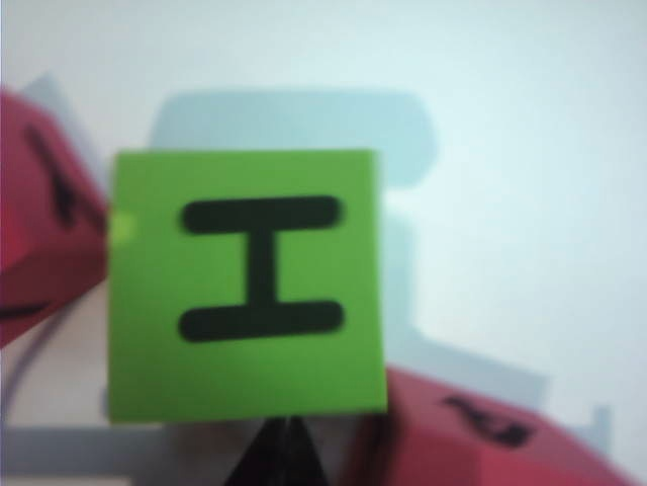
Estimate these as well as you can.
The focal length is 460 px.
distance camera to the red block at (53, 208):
10.4 cm
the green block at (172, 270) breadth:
4.8 cm
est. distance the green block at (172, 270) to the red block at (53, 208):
4.1 cm
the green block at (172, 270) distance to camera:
8.3 cm
